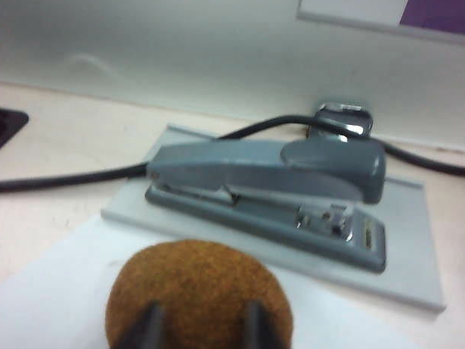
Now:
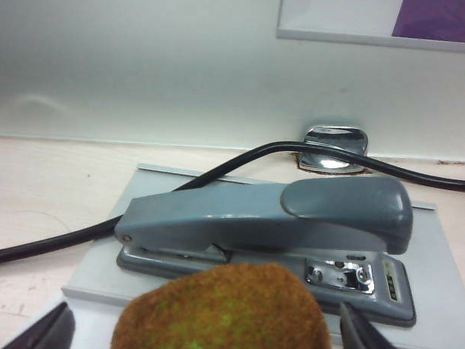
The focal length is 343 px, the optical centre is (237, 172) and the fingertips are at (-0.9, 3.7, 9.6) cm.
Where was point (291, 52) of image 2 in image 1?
[309, 33]
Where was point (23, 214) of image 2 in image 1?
[70, 153]
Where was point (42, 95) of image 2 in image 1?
[91, 55]
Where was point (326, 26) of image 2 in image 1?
[341, 10]
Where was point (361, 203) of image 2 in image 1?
[345, 158]
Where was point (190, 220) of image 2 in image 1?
[206, 163]
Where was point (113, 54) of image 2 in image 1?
[154, 24]
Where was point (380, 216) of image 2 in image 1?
[358, 169]
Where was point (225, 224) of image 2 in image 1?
[234, 168]
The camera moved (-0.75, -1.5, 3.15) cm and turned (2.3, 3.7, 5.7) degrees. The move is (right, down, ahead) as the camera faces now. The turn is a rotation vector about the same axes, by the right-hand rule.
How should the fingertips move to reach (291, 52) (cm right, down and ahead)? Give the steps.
Match in image 1: (309, 33)
Lens distortion: small
With the camera's turn undone = (309, 33) rotated by (-2.3, -3.7, -5.7) degrees = (272, 45)
Disparity in x = 272 - 291 = -19 px
Pixels from centre = 272 - 237 = 35 px
Depth = (focal length * move right - pixels from centre * move ahead) / disparity = (343 * (-0.75) - 35 * 3.15) / (-19) = (-257.25 - 110.25) / (-19) = -367.5 / (-19) = 19.3 cm
Right of the camera = (x - centre x) * depth / focal length = (291 - 237) * 19.3 / 343 = 3.0 cm
Down from the camera = (y - centre y) * depth / focal length = (52 - 172) * 19.3 / 343 = -6.8 cm
Offset = (right, down, depth) - fingertips = (3.0, -6.8, 19.3) - (-0.9, 3.7, 9.6) = (3.9, -10.5, 9.7) cm
Is that point where the fingertips would close? no
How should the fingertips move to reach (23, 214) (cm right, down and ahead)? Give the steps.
Match in image 1: (70, 153)
Lens distortion: small
With the camera's turn undone = (70, 153) rotated by (-2.3, -3.7, -5.7) degrees = (41, 185)
Disparity in y = 185 - 214 = -29 px
Pixels from centre = 185 - 172 = 13 px
Depth = (focal length * move down - pixels from centre * move ahead) / disparity = (343 * (-1.5) - 13 * 3.15) / (-29) = (-514.5 - 40.95) / (-29) = -555.45 / (-29) = 19.2 cm
Right of the camera = (x - centre x) * depth / focal length = (23 - 237) * 19.2 / 343 = -12.0 cm
Down from the camera = (y - centre y) * depth / focal length = (214 - 172) * 19.2 / 343 = 2.4 cm
Offset = (right, down, depth) - fingertips = (-12.0, 2.4, 19.2) - (-0.9, 3.7, 9.6) = (-11.1, -1.3, 9.6) cm
Is that point where the fingertips would close? no
